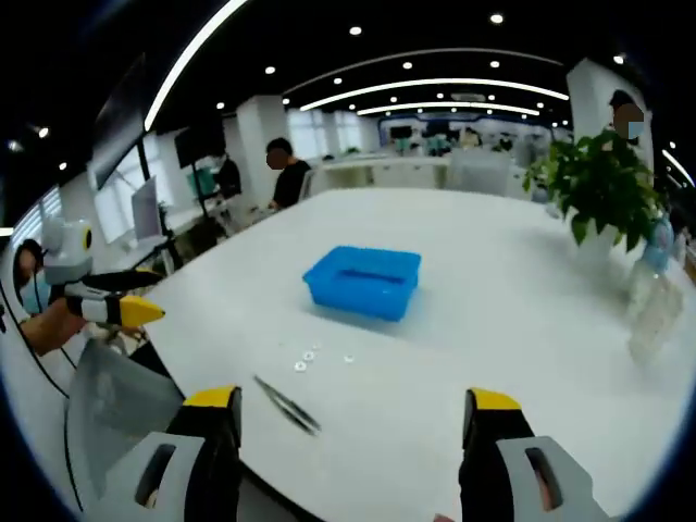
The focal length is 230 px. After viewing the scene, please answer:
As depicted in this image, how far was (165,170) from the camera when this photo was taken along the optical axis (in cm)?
269.8

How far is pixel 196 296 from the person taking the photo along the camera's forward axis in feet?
1.561

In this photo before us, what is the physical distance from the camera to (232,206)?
7.022 ft

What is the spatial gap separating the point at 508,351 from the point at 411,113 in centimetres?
634.7

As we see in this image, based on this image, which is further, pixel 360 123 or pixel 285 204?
pixel 360 123

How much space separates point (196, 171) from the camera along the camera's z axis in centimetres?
138.7

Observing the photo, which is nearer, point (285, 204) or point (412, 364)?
point (412, 364)

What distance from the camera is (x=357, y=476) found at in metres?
0.156

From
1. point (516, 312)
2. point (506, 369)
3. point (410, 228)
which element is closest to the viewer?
point (506, 369)

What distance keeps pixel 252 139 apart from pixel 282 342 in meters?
4.207

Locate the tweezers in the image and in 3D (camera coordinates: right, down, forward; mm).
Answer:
(286, 405), at (-75, 149, 234)

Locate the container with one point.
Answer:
[363,282]

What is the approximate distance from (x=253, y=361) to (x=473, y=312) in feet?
1.100

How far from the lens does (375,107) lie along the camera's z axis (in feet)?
15.728

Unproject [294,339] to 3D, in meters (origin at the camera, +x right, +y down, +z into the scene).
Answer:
(-0.084, 0.092, 0.327)

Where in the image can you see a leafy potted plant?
(596, 181)

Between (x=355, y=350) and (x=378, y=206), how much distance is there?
2.237ft

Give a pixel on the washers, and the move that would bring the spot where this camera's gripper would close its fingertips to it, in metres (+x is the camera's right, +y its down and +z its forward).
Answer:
(310, 356), offset (-0.058, 0.044, 0.171)

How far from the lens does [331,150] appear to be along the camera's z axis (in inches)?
217.28

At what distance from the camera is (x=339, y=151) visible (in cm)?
559.1

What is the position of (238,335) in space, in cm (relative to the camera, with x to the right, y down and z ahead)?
(-18.7, 9.6, 34.6)
